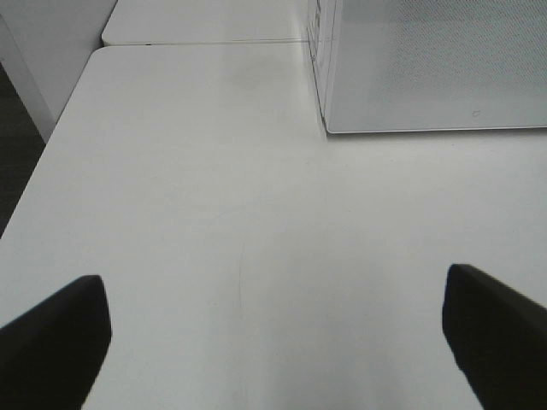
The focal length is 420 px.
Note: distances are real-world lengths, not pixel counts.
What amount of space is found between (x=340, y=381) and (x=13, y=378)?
0.982 feet

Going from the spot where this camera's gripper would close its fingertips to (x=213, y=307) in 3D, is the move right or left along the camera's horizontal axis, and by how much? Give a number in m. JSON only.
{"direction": "left", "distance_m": 0.053}

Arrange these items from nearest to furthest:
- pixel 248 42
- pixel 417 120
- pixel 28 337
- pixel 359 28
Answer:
pixel 28 337 < pixel 359 28 < pixel 417 120 < pixel 248 42

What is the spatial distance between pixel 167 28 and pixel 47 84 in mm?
261

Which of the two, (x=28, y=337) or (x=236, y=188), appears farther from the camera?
(x=236, y=188)

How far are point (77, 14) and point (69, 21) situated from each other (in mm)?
32

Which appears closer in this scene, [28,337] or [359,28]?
[28,337]

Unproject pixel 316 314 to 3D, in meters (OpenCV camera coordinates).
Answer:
(0.040, 0.113, 0.374)

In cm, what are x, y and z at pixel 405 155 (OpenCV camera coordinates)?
(16.2, -3.8, 51.4)

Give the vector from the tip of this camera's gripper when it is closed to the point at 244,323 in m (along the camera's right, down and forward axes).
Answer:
(-0.023, 0.088, 0.248)

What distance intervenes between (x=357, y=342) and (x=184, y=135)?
1.078ft

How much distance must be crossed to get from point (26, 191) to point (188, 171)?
0.180m

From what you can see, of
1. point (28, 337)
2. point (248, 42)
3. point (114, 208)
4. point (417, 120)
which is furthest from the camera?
point (248, 42)

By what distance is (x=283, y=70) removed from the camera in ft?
2.113

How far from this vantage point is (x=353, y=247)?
423 mm

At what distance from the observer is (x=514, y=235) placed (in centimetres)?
43.2

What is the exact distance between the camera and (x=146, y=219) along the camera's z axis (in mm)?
449

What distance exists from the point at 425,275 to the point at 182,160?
300 millimetres

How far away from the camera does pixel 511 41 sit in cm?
44.0

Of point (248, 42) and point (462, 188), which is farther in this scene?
point (248, 42)

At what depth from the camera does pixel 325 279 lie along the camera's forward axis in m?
0.398

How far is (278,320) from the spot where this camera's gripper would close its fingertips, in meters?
0.264

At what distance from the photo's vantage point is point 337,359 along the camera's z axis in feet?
1.138

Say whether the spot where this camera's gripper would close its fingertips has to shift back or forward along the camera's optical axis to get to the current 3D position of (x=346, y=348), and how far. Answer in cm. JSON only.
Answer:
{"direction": "forward", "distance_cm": 23.2}

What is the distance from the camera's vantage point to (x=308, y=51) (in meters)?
0.680

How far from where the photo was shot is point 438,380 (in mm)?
335

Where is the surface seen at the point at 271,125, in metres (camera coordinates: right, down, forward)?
(-0.001, -0.081, 0.556)
